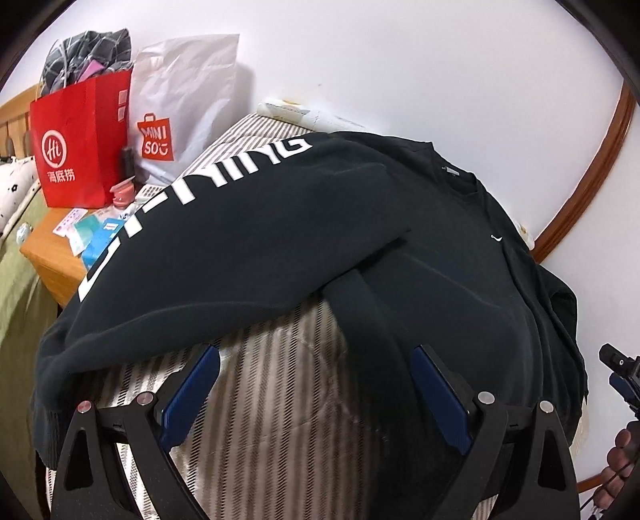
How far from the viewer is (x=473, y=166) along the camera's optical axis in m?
0.48

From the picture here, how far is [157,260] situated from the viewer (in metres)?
0.14

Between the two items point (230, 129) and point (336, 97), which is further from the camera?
point (336, 97)

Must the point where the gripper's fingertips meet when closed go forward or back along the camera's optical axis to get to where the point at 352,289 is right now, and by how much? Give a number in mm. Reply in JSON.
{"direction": "forward", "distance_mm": 21}

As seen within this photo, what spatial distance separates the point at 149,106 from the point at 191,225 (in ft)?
1.09

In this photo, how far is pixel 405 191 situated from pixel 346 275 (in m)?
0.26

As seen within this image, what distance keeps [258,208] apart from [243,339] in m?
0.12

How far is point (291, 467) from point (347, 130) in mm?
502

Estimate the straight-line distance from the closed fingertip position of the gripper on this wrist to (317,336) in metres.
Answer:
0.03

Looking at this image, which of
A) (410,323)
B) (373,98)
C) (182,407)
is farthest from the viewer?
(373,98)

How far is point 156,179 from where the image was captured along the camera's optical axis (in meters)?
0.39

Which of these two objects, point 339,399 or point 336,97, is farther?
point 336,97

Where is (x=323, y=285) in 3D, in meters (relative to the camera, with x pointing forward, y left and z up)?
(0.153, -0.005, -0.006)

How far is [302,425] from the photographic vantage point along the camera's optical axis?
0.389 ft

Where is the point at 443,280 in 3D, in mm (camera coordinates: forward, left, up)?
(227, -131, -5)

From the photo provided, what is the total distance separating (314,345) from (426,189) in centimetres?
37.4

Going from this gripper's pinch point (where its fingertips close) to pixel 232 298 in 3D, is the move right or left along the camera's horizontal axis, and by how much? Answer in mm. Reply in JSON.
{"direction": "left", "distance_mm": 48}

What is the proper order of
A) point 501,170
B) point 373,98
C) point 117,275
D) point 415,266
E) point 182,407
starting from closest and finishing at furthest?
1. point 182,407
2. point 117,275
3. point 415,266
4. point 373,98
5. point 501,170

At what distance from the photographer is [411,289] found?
0.20m

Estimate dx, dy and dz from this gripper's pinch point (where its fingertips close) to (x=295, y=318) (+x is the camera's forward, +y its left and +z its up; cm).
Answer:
(3.0, 1.3, 0.6)

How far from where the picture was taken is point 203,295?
0.14 meters

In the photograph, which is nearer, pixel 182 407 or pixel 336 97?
pixel 182 407

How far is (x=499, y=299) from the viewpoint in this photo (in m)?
0.26

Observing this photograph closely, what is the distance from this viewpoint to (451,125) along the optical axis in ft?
1.36

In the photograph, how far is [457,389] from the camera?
70 millimetres

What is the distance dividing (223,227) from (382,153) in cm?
34.2

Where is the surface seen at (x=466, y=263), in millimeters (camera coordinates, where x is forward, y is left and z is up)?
(288, -206, 17)
